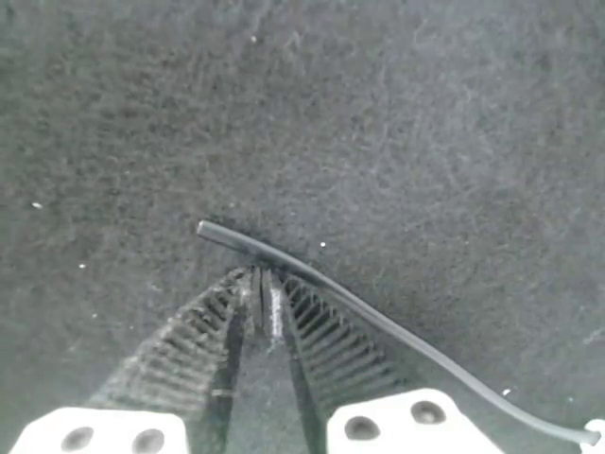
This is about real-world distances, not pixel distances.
Input: Distance between pixel (244, 223) and pixel (181, 273) please
Tell me briefly.
Output: approx 2.2 centimetres
Input: What's the depth of pixel (22, 410) in this frame? Tell me briefly.
Output: 12.7 centimetres.
Input: Estimate the camera's range to pixel (379, 282). Tell me briefly.
Output: 11.8 centimetres from the camera.
Input: At what distance from the camera does pixel (181, 273) appear? Answer in a sentence.
Output: The camera is 11.5 centimetres from pixel (181, 273).
Input: Can you measure pixel (437, 253) to pixel (529, 229)? Tell me briefly.
Output: Straight line: 2.5 centimetres.
